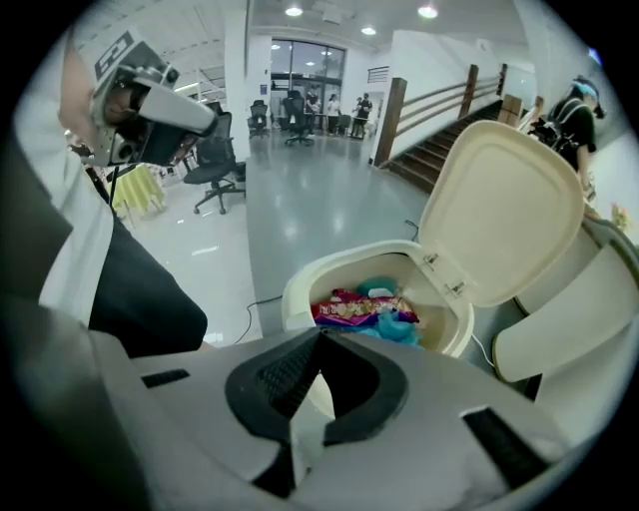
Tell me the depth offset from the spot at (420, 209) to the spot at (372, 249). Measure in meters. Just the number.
-1.01
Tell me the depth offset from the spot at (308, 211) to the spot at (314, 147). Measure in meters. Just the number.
1.64
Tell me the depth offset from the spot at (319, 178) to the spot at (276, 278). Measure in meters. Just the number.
-0.86
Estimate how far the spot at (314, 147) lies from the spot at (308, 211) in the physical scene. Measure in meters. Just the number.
2.46
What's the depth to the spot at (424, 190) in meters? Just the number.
1.63
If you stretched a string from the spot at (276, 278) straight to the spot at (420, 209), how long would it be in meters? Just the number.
1.44
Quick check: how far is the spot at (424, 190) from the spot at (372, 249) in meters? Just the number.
2.04
